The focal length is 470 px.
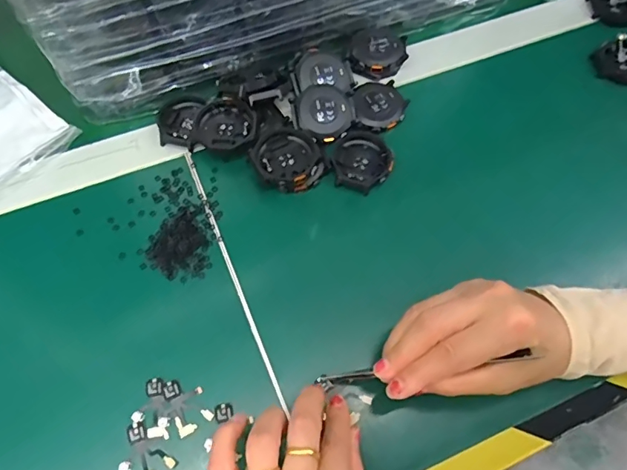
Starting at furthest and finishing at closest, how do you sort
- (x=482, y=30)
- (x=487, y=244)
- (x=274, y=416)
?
(x=487, y=244)
(x=482, y=30)
(x=274, y=416)

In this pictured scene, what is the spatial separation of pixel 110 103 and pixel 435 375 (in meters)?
0.332

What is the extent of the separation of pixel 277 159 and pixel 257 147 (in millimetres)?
19

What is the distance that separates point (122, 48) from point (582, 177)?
0.573 m

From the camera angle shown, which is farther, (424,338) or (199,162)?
(199,162)

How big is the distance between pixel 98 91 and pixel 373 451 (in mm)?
342

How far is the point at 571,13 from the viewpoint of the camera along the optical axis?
0.482 m

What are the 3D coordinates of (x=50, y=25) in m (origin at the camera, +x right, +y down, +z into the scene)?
(-0.182, -0.145, 0.327)

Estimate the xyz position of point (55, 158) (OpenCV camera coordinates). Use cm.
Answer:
(-20.9, -6.2, 38.3)

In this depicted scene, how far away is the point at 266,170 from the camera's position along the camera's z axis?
1.207 ft

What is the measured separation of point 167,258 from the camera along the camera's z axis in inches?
13.61

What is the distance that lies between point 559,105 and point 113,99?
0.450 metres

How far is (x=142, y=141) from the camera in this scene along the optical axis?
0.395 m

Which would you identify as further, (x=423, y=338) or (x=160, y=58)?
(x=160, y=58)

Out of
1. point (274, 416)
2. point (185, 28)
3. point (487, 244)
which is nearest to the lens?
point (274, 416)

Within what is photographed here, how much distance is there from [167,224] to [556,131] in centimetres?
46.8

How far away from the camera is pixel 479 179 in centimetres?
69.0

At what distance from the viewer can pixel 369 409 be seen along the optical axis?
0.308 m

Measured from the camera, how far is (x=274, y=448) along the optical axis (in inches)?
9.66

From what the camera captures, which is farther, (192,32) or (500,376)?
(192,32)

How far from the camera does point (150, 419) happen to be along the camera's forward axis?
29.7cm

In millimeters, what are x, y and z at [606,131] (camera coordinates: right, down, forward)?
(338, -119, 545)

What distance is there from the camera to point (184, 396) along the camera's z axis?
11.98 inches
